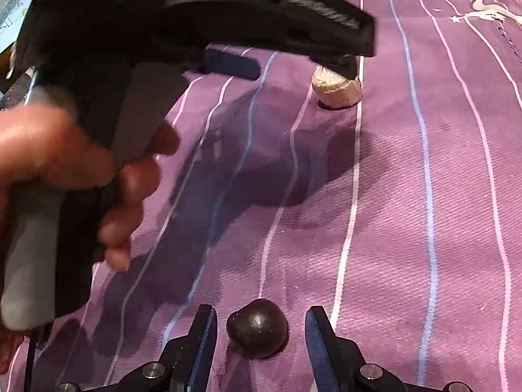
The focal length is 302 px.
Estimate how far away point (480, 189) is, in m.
0.14
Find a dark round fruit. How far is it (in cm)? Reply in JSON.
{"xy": [257, 334], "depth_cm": 12.8}
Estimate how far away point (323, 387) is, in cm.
8.4
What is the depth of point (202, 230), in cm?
18.9
